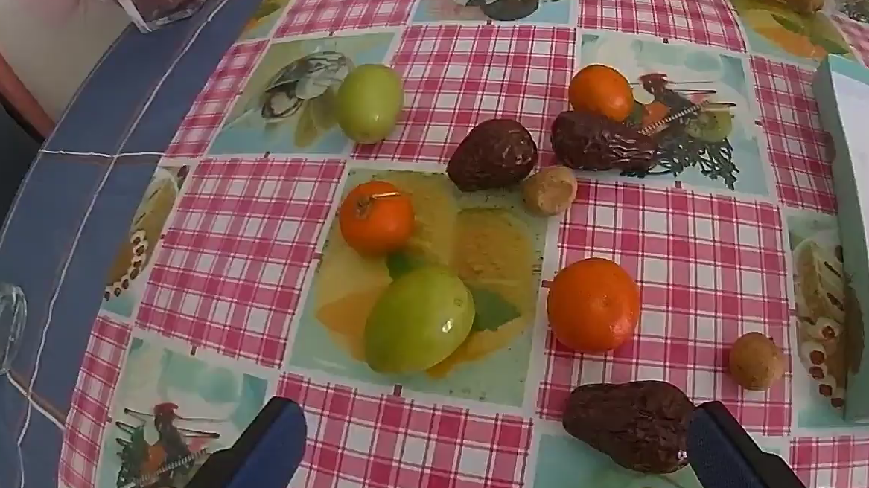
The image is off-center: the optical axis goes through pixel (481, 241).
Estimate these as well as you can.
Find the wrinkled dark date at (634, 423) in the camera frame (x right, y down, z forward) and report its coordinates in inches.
(2.1, 2.3, 6.1)

